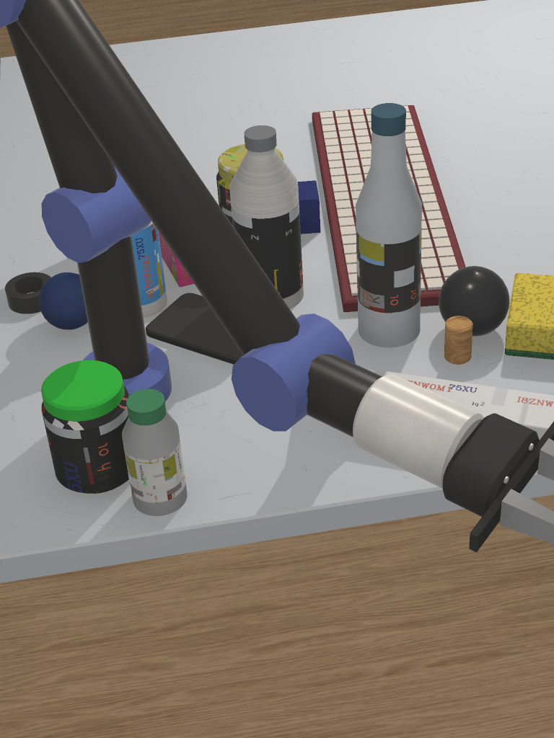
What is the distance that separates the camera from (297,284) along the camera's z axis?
1246 millimetres

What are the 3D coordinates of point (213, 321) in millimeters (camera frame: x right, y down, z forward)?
(-63, -47, 1229)

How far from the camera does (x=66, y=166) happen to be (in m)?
0.998

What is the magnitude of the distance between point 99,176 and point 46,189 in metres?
0.498

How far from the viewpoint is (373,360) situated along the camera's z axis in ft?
3.858

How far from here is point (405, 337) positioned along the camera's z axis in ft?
3.897

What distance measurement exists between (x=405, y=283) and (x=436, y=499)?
22.0 centimetres

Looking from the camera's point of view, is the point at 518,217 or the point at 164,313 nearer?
the point at 164,313

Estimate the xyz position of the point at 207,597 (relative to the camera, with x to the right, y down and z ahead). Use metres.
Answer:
(-0.105, 0.345, 1.888)

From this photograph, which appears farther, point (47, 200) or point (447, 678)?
point (447, 678)

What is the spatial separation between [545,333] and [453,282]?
3.84 inches

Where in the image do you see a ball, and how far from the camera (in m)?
(63,301), 1.207 m

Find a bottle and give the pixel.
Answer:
(154,455)

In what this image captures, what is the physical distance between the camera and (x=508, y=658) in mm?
1763

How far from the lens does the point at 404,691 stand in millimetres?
1727

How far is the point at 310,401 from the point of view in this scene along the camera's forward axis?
895 mm

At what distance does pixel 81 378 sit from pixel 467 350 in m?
0.362

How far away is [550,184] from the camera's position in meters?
1.425

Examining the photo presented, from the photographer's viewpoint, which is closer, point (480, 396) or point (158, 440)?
point (158, 440)
